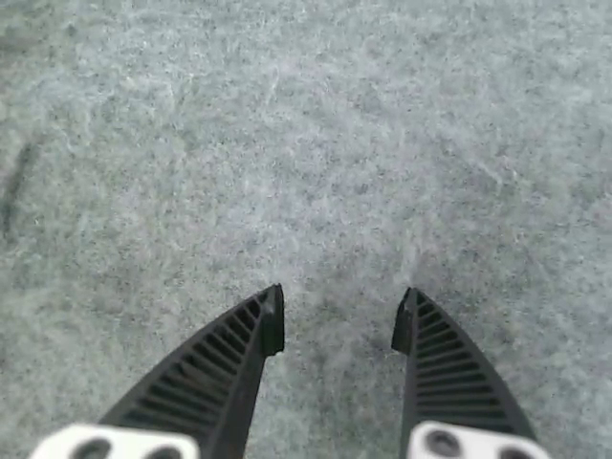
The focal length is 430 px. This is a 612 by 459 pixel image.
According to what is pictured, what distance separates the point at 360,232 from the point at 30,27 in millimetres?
195

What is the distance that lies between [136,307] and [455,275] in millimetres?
123

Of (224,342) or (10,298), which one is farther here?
(10,298)

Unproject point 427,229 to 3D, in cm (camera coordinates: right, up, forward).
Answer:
(4.5, 0.1, 17.4)

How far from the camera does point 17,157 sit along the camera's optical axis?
0.616ft

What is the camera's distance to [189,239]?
0.573 ft

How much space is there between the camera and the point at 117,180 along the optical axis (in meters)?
0.18

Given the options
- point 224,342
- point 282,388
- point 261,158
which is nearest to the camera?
point 224,342

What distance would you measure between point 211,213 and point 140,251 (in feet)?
0.10

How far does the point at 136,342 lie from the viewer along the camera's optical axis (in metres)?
0.16

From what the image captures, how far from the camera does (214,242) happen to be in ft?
0.57

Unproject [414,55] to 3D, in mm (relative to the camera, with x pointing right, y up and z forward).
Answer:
(47, 83, 205)

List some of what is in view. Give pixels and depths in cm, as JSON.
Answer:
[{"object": "grey carpet", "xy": [315, 143], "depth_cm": 19.0}]

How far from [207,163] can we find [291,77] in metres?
0.06

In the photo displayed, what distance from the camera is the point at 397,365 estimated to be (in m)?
0.15

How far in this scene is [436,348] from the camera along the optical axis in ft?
0.34

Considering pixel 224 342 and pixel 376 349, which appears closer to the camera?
pixel 224 342

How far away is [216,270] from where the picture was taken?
170 mm
